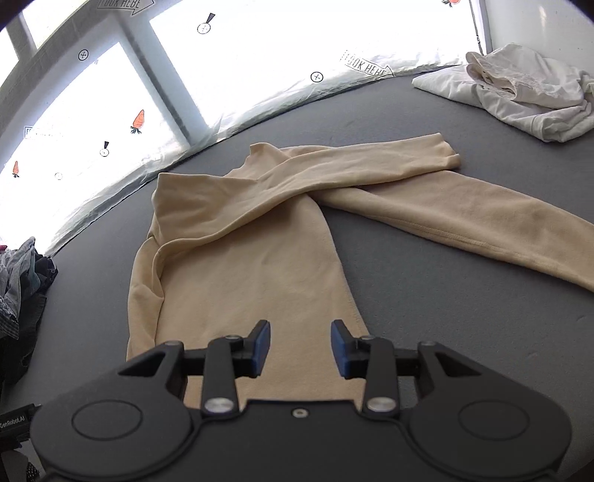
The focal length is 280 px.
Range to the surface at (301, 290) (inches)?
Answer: Maybe 9.7in.
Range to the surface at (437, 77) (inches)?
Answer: Maybe 16.7in.
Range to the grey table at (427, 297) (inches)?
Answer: Maybe 8.1in.
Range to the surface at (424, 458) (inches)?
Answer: Maybe 1.5in.
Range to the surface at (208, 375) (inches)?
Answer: Maybe 2.7in.
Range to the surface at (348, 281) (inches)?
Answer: Maybe 9.5in.
